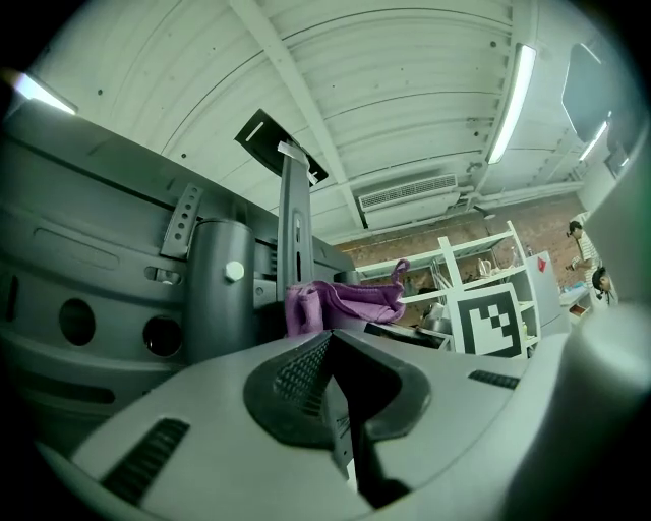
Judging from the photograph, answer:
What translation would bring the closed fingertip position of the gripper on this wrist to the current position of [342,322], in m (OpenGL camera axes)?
(0.007, -0.007, -0.028)

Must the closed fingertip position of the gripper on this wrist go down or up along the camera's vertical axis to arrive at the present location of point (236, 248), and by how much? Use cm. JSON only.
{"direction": "up", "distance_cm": 6.0}

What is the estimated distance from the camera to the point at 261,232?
31.6cm

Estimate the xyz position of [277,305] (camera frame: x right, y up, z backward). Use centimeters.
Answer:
(-5.6, -5.6, -17.0)

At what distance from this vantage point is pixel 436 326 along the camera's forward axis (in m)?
0.108

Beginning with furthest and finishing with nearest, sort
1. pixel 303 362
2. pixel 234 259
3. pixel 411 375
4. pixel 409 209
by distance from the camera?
1. pixel 409 209
2. pixel 234 259
3. pixel 303 362
4. pixel 411 375

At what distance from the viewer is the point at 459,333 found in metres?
0.083

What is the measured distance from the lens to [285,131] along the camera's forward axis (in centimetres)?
29.0

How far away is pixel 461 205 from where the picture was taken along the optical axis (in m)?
1.892

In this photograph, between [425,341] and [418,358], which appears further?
[425,341]

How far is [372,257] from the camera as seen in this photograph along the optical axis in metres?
2.369

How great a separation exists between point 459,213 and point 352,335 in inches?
112.75

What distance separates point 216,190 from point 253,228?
11.3cm

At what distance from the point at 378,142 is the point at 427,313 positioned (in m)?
1.721

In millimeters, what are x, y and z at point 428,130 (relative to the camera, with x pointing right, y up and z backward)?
(1031, 1280, -1105)

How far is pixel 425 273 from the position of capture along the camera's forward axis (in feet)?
6.554

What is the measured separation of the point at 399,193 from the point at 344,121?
1035 millimetres

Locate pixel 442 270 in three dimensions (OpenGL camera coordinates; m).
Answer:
(1.669, -0.174, -1.885)

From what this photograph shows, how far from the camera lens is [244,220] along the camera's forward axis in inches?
11.31

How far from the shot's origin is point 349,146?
1.320 m

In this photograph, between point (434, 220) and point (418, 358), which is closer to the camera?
point (418, 358)

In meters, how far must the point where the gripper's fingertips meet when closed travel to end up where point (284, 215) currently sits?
0.178

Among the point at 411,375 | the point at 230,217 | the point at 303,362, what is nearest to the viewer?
the point at 411,375

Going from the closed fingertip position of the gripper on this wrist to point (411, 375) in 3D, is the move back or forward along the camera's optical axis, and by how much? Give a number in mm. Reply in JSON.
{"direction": "back", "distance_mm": 60}

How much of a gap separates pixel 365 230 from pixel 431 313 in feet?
7.936

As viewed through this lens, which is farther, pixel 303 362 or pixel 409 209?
pixel 409 209

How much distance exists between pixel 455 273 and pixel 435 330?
5.707 ft
